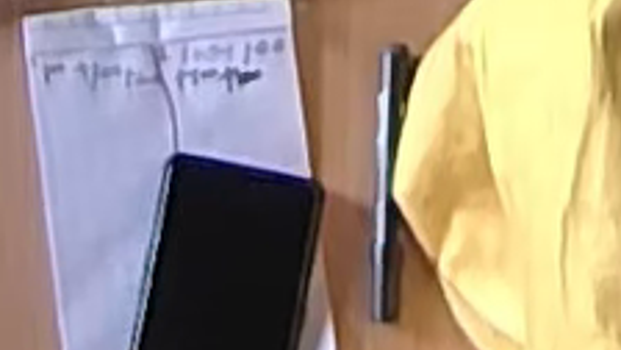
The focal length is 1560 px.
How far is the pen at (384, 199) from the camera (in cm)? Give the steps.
Edge pixels: (398, 44), (380, 322)
Physical size parallel to the image plane ≈ 13.1 cm
Apparent size = sqrt((398 - 380)^2 + (322 - 44)^2) = 279 px
Distance from the camera = focal length * physical size / apparent size = 1560 * 13.1 / 279 = 73.2 cm
